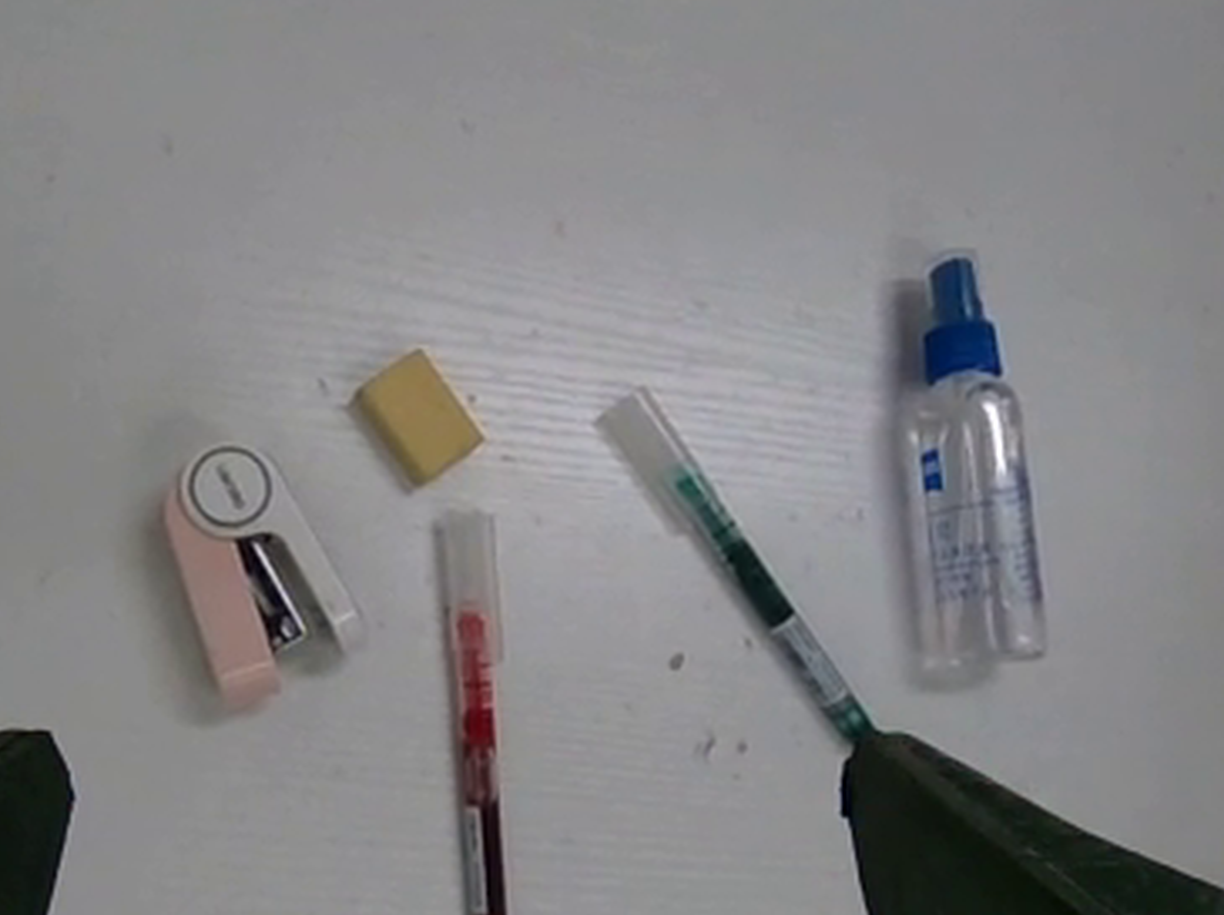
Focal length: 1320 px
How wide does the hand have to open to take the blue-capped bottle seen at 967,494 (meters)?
0.039 meters.

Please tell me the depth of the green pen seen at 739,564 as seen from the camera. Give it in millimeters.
395 millimeters.

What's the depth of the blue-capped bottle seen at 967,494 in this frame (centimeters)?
40.2 centimeters.

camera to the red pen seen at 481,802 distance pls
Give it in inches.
14.4 inches.

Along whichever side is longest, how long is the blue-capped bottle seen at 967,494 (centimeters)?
13.2 centimeters.

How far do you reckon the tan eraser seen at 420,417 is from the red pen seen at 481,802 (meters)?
0.109 meters.

